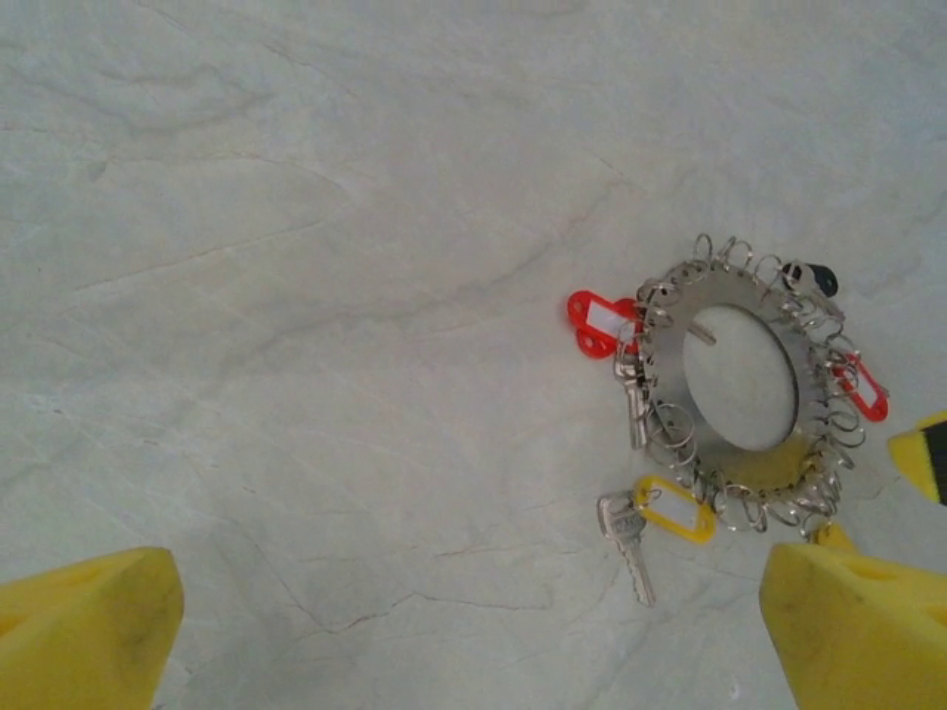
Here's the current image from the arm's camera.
### gripper needs to avoid the dark-headed key — move left or right?
left

### Where the red tag at pixel (x=595, y=320) is the reference, is the dark-headed key right or left of it in the photo?
right

### Are the parallel jaws to the left of the yellow tag at pixel (x=672, y=506)? Answer yes or no.
yes

